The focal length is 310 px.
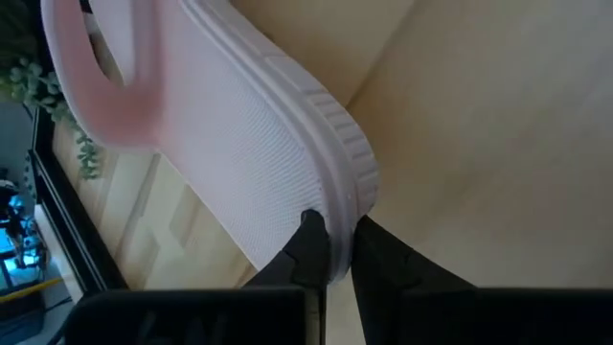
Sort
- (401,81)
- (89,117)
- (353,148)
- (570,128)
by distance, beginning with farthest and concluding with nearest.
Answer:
(89,117), (401,81), (570,128), (353,148)

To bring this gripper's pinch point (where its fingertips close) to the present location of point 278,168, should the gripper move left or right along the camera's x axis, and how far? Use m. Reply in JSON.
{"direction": "left", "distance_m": 0.022}

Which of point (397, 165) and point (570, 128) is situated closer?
point (570, 128)

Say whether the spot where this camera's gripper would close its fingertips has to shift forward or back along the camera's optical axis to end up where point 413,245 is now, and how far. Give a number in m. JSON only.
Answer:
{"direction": "forward", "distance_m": 0.052}

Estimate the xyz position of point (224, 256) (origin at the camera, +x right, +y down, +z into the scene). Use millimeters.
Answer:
(-69, 66, 253)

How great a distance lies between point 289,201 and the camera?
0.411ft

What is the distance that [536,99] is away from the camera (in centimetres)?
12.5

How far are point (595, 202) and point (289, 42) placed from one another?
0.170m

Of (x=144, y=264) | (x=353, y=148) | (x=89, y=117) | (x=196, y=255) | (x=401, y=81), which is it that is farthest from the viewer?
(x=144, y=264)

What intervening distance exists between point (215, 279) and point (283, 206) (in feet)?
0.552

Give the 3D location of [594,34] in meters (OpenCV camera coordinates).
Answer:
(0.105, -0.052, 0.113)

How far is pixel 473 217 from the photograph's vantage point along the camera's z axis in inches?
5.64

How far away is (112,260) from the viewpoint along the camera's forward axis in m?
0.378

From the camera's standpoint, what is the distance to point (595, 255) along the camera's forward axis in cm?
12.0

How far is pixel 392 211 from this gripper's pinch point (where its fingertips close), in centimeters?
6.6

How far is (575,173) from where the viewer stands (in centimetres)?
12.1

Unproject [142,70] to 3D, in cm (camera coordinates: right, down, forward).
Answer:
(-10.5, -6.6, 19.5)

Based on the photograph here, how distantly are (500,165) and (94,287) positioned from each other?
0.444 metres

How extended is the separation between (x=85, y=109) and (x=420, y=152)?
0.201 meters

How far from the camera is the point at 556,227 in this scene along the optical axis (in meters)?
0.126

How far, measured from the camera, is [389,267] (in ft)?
0.219

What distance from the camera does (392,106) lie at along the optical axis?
0.524ft

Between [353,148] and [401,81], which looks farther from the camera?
[401,81]

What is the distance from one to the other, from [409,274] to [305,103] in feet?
0.200

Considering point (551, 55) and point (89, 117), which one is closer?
point (551, 55)

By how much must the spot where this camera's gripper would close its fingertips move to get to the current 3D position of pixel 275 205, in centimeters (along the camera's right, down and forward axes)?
(-2.5, -0.6, 2.6)

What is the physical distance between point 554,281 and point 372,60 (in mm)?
130
